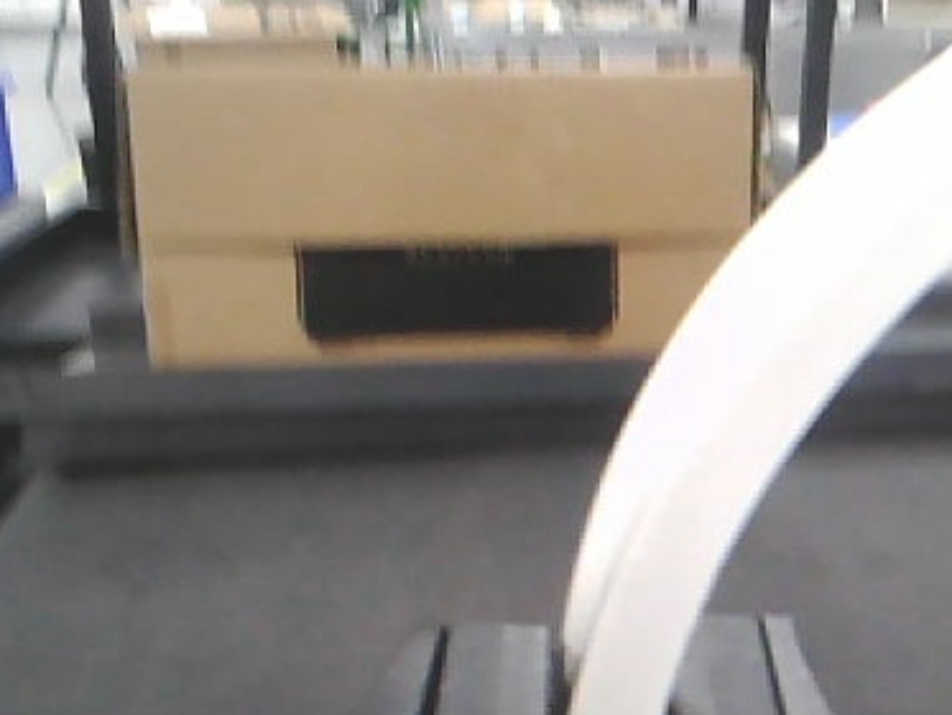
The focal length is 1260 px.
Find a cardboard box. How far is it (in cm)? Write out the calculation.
Position in the image: (259, 157)
Edge pixels: (135, 160), (752, 148)
Size in pixels = sqrt((752 - 135)^2 + (160 - 148)^2) = 617 px
True size: about 46.1 cm
Distance from the camera = focal length * true size / size in pixels = 1260 * 46.1 / 617 = 94.1 cm
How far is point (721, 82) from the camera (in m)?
0.960
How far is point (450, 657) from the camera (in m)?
0.096
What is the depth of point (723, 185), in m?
0.990
